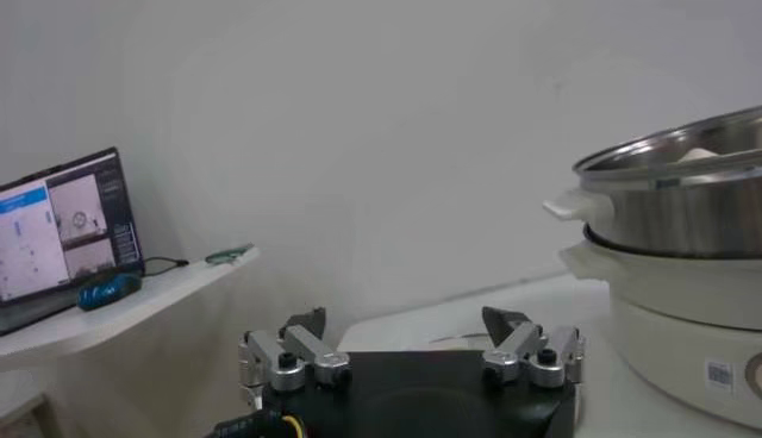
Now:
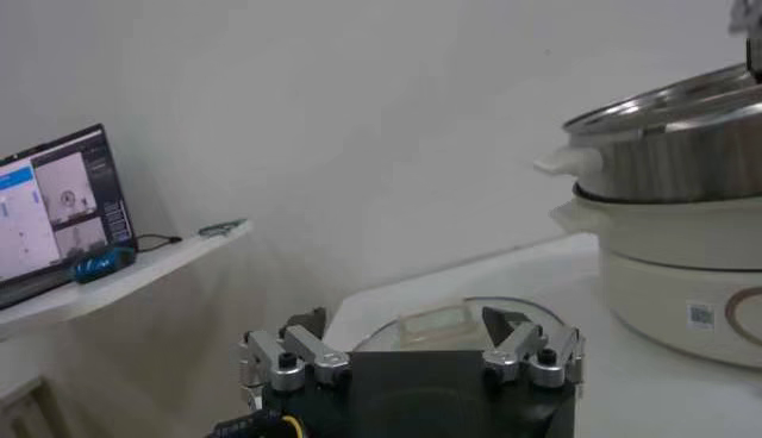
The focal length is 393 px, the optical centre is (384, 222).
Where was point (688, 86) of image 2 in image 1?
[704, 127]
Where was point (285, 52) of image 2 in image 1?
[297, 81]
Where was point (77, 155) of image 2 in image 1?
[91, 177]
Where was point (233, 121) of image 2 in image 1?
[244, 147]
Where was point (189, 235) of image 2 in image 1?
[196, 258]
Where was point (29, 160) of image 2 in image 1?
[44, 180]
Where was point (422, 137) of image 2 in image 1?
[431, 167]
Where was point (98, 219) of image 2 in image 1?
[107, 241]
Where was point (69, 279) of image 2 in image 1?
[76, 303]
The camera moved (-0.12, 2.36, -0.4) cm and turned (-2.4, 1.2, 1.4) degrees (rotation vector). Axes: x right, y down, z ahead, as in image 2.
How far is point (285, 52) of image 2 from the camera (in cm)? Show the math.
Same point in image 1: (297, 81)
Lens distortion: small
With the camera's turn undone = (297, 81) rotated by (2.4, -1.2, -1.4) degrees = (283, 64)
Shift in y = 64 - 52 = 12 px
Pixels from centre = 64 - 222 = -158 px
Depth = (focal length * move down - pixels from centre * move ahead) / shift = (393 * 2.36 - (-158) * (-0.4)) / 12 = (927.48 - 63.2) / 12 = 864.28 / 12 = 72.0 cm
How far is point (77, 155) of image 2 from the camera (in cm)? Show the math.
Same point in image 1: (91, 177)
Lens distortion: small
With the camera's turn undone = (91, 177) rotated by (2.4, -1.2, -1.4) degrees = (75, 167)
Shift in y = 167 - 155 = 12 px
Pixels from centre = 167 - 222 = -55 px
Depth = (focal length * move down - pixels from centre * move ahead) / shift = (393 * 2.36 - (-55) * (-0.4)) / 12 = (927.48 - 22) / 12 = 905.48 / 12 = 75.5 cm
